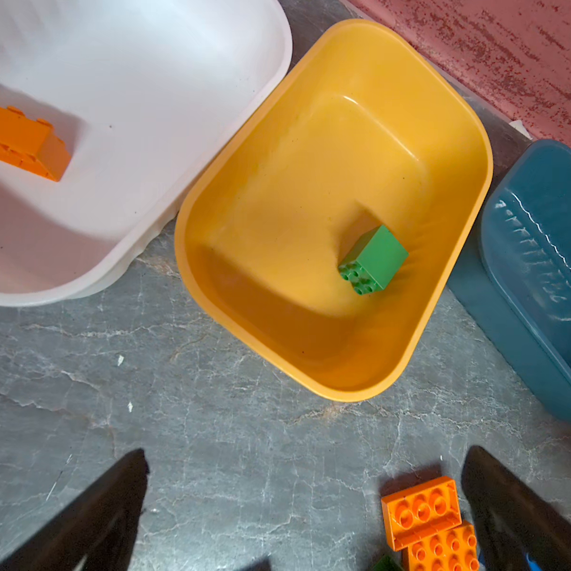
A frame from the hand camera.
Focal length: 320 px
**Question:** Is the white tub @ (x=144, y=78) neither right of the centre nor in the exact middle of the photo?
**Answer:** yes

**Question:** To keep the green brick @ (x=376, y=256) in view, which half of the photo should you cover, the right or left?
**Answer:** left

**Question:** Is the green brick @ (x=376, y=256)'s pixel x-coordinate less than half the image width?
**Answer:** no

